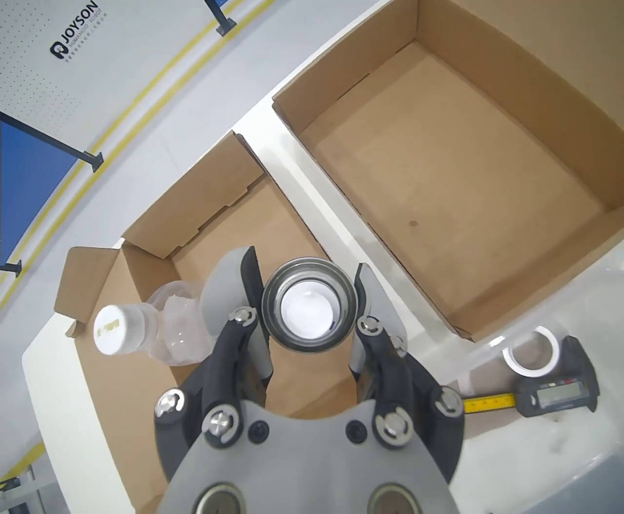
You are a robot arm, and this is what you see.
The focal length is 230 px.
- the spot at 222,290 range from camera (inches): 4.3
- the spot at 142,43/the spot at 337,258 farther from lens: spot at 142,43
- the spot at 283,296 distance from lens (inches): 4.4
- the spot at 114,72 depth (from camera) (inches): 59.2
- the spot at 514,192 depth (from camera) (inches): 9.2
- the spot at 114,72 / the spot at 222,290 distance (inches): 93.4
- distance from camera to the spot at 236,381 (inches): 2.9
